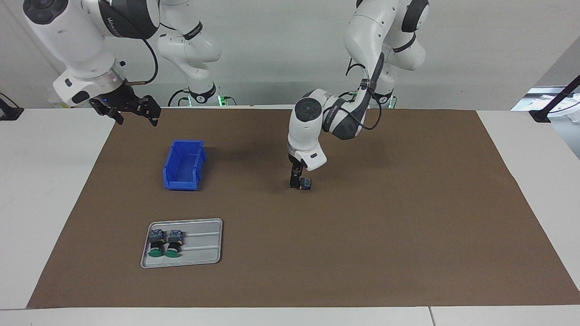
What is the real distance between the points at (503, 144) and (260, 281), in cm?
110.9
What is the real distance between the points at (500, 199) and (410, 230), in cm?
37.6
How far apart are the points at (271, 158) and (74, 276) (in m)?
0.712
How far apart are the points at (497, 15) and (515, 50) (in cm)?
34.3
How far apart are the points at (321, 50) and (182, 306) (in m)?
1.509
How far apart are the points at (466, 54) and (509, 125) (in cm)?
77.5
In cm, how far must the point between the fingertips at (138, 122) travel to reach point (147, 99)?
11.9
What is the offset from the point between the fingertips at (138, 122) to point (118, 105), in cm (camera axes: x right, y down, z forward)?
2.3, -1.9, -12.5
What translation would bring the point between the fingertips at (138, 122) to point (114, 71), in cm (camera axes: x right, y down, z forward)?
5.3, -7.6, -18.6
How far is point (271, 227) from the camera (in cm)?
92.1
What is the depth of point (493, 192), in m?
1.017
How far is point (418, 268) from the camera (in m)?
0.847
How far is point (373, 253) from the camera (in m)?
0.878
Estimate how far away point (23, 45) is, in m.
1.590
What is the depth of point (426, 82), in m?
1.941
